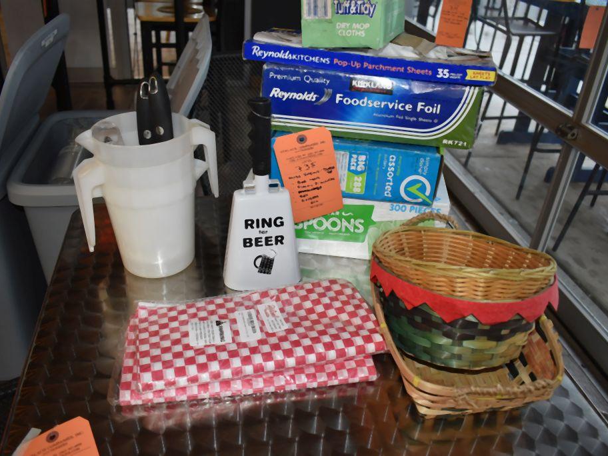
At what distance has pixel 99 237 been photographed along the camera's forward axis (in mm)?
1076

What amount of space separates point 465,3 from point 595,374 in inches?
52.3

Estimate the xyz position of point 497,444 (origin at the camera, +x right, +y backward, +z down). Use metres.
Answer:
(0.25, -0.69, 0.27)

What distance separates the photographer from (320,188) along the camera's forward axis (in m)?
0.95

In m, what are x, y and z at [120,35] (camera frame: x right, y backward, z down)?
(-1.42, -4.14, -1.49)

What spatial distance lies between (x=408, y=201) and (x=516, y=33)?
87.5 inches

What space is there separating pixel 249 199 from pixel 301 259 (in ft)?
0.76

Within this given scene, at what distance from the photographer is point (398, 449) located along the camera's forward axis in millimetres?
671

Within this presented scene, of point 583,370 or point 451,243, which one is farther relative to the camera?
point 583,370

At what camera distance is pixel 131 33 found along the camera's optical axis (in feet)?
17.8

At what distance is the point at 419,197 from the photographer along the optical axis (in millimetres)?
971

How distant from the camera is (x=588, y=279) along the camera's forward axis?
2240mm

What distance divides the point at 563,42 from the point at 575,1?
241mm

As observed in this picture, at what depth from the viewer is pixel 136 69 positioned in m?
4.59

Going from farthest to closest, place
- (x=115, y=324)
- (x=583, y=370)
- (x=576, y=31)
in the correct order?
(x=576, y=31) > (x=583, y=370) > (x=115, y=324)

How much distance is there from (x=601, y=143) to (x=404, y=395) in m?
1.45

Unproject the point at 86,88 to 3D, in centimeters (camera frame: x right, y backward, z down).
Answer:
(-171, -422, -110)

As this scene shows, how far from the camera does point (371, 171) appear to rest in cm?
96

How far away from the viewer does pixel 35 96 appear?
146cm

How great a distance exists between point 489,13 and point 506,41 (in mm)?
263

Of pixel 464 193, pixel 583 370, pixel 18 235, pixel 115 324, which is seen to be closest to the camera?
pixel 115 324

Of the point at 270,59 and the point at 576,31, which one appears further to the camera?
the point at 576,31
